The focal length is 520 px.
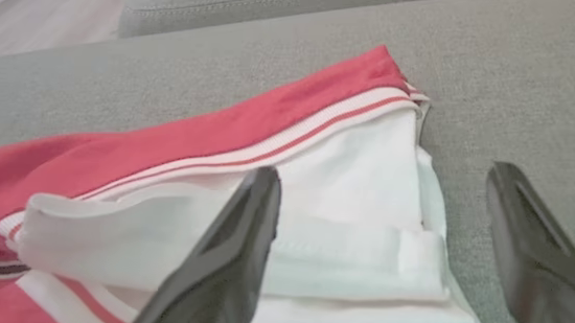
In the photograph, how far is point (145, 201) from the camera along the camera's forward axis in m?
0.180

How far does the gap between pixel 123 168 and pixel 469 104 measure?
6.11 inches

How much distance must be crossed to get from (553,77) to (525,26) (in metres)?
0.070

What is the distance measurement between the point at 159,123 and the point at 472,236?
0.167 metres

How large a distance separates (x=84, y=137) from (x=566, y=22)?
27.3 centimetres

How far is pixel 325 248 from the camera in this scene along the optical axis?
6.41 inches

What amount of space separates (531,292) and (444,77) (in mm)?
195

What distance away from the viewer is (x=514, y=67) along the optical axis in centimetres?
25.3

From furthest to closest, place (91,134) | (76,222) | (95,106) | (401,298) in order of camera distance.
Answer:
(95,106)
(91,134)
(76,222)
(401,298)

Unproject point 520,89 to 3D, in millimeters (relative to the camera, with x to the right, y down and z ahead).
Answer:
(113, -35, 236)

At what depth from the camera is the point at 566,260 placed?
76 mm

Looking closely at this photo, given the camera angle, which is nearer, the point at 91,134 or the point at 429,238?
the point at 429,238

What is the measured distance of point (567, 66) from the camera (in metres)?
0.246

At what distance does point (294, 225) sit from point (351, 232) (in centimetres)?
2.0

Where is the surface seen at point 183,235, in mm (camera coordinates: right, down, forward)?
(-33, 24, 179)

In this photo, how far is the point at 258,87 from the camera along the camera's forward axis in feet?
0.933

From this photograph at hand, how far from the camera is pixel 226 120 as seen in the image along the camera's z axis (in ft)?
0.785

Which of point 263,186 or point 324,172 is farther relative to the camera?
point 324,172

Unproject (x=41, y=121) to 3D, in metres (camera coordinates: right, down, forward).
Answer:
(-0.132, -0.022, 0.303)

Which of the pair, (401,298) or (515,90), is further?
(515,90)

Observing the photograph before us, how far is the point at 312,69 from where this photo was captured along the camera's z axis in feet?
0.953

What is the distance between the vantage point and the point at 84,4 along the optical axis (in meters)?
1.696

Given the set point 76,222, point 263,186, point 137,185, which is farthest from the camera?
point 137,185
